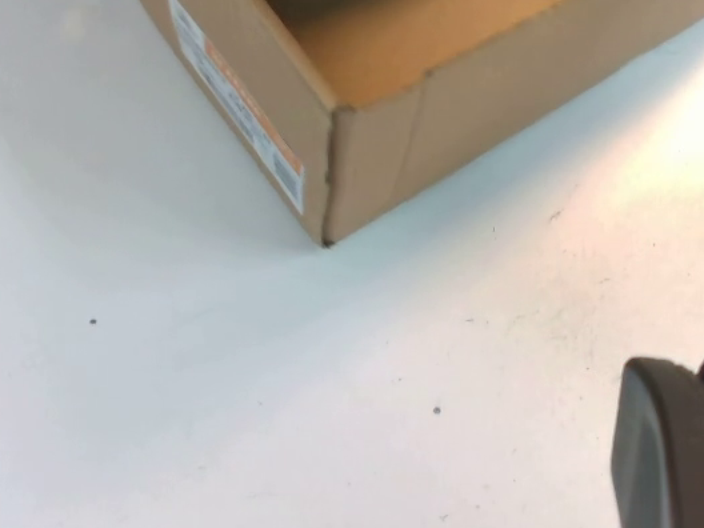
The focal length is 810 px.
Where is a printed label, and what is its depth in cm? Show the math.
Position in the image: (208, 63)
Opposite edges: (170, 10), (303, 192)
Size in the image = sqrt((303 - 170)^2 + (192 - 10)^2) = 225 px
Physical size: about 10.2 cm
Depth = focal length * physical size / size in the image = 810 * 10.2 / 225 = 36.7 cm
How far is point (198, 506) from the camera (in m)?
0.333
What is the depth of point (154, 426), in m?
0.343
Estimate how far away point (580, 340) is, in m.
0.383
